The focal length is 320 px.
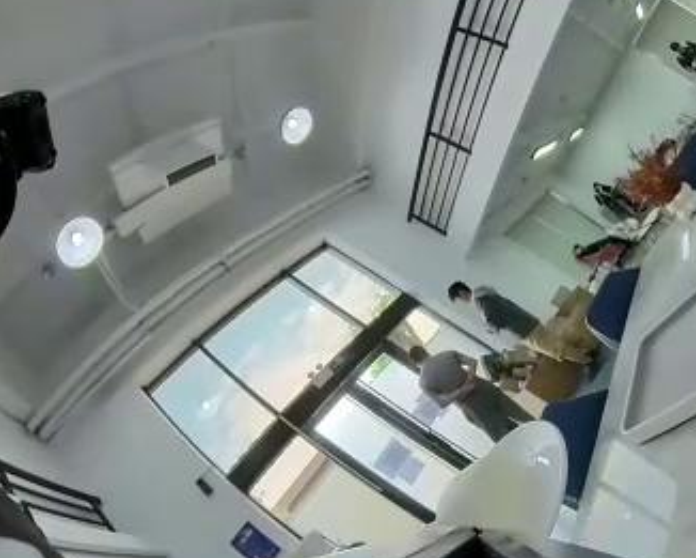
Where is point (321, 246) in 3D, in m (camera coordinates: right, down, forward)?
(-0.420, -0.502, 5.465)

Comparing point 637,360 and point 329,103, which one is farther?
point 329,103

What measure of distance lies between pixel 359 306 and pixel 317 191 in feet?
7.365

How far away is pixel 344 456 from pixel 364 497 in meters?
0.493

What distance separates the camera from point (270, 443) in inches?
133.69

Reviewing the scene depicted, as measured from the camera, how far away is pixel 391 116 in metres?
4.748

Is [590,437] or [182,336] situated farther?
[182,336]

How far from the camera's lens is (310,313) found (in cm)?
458.2

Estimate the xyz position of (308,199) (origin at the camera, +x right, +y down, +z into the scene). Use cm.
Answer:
(-62.6, -121.7, 540.1)

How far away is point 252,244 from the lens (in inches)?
189.61

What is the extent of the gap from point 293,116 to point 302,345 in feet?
9.642

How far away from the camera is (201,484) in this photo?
2932 mm

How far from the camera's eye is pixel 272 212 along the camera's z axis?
5.399m

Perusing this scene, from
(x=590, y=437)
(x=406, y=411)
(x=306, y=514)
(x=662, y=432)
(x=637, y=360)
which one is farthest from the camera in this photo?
(x=406, y=411)

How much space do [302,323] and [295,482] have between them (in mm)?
2003

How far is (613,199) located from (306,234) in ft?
17.153

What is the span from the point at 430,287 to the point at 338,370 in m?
1.749

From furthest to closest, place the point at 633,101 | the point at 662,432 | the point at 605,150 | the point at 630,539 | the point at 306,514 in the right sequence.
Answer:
the point at 605,150 → the point at 633,101 → the point at 306,514 → the point at 662,432 → the point at 630,539

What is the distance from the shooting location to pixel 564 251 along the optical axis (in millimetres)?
4962

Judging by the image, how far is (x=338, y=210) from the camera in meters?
5.719

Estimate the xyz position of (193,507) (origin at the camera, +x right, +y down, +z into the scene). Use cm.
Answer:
(-169.5, 204.2, 277.2)

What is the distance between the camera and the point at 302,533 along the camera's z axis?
108.65 inches

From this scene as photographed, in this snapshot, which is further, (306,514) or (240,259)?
(240,259)
